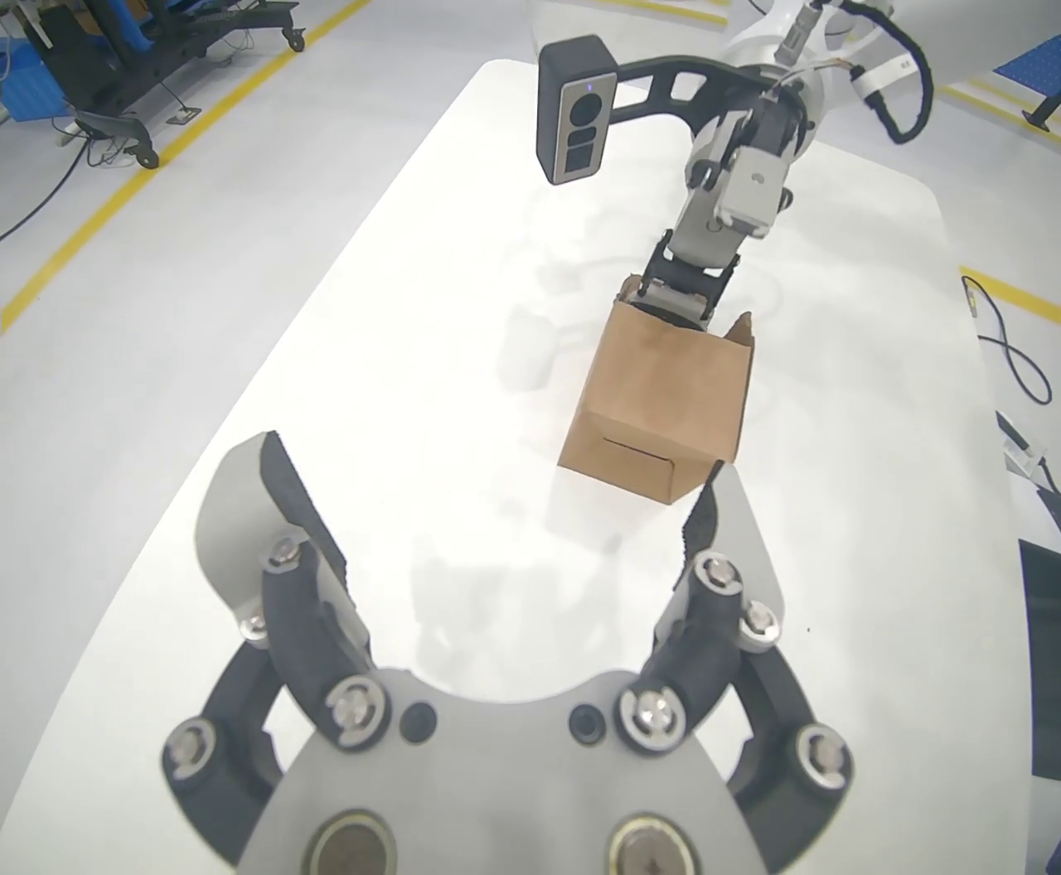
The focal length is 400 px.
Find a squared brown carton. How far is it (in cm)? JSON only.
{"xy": [665, 393], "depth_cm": 20.4}
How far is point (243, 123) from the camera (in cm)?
148.2
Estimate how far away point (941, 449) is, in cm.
29.5
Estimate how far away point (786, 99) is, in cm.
19.5
